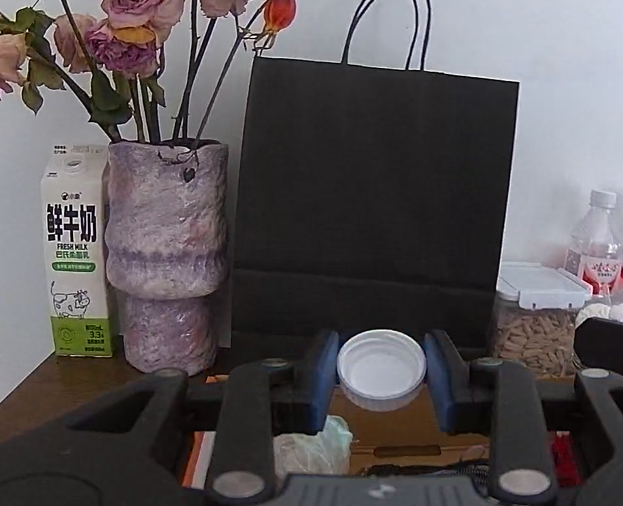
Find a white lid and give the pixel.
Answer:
(382,366)

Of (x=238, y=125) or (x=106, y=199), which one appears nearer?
(x=106, y=199)

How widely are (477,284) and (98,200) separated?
1.287 ft

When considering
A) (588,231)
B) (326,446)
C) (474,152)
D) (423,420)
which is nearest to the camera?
(326,446)

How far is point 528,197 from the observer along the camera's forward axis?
0.541 metres

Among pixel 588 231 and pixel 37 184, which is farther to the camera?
pixel 37 184

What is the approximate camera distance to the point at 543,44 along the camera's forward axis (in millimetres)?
493

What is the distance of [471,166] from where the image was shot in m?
0.421

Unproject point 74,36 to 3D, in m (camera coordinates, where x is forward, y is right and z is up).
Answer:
(0.424, -0.251, 0.213)

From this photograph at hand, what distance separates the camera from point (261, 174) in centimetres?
44.4

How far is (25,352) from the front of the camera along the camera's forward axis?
0.630m

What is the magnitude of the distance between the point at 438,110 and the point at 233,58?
239 millimetres

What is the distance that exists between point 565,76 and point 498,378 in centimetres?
53.7

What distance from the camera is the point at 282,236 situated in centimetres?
45.6

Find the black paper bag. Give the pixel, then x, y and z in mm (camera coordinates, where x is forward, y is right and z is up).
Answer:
(374, 202), at (444, 58, 46)

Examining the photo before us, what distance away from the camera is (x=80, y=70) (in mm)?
445

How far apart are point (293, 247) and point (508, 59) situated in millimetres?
330

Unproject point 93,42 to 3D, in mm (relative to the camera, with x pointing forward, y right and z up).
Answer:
(326, -175, 157)

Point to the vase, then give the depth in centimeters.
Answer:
[167,255], 44.8 centimeters

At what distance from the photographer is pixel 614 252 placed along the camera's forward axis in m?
0.502
